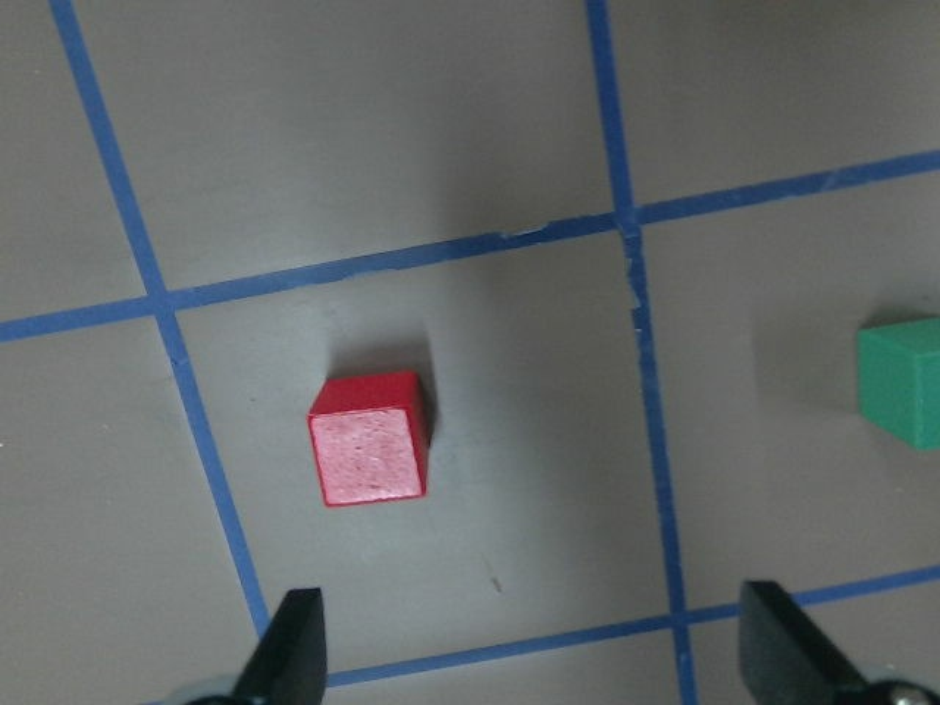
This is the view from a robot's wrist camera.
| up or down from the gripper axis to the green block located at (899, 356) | up |
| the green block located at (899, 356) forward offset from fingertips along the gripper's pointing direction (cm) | 18 |
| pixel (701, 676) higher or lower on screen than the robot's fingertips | lower |
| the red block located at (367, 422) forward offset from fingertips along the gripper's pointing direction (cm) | 15 |
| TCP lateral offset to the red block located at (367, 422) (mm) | left by 62 |
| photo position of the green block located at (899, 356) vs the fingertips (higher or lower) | higher |
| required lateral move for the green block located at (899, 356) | right |
